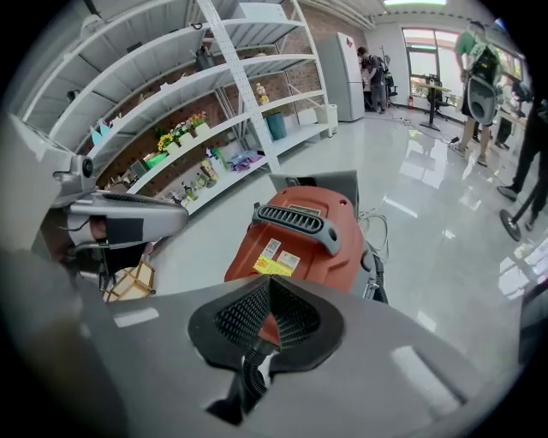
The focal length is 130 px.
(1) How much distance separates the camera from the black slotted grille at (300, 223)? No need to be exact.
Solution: 16 centimetres
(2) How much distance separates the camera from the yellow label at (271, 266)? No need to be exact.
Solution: 18 centimetres
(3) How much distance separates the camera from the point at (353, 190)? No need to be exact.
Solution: 28 centimetres
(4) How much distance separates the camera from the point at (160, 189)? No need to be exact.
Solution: 118 centimetres
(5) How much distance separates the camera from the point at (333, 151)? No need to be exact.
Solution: 114 centimetres
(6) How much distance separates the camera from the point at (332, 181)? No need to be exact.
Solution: 28 centimetres
